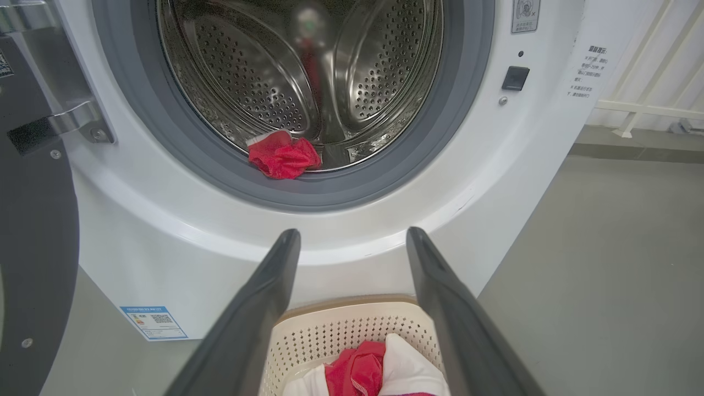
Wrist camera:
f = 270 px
1. For my depth test, please say which of the spot at (618, 125) and the spot at (616, 360) is the farther object. Reply in plain English.
Of the spot at (618, 125) and the spot at (616, 360), the one with the larger depth is the spot at (618, 125).
2. Estimate the camera's range to the spot at (191, 291). Give it in centimeters. Reply in plain English.
The distance between the lens and the spot at (191, 291) is 36.3 cm.
3. If I drew a straight line from the spot at (306, 155) to the spot at (616, 360), how long would it be? Give it in centimeters. Reply in plain English.
The Euclidean distance from the spot at (306, 155) to the spot at (616, 360) measures 65.8 cm.
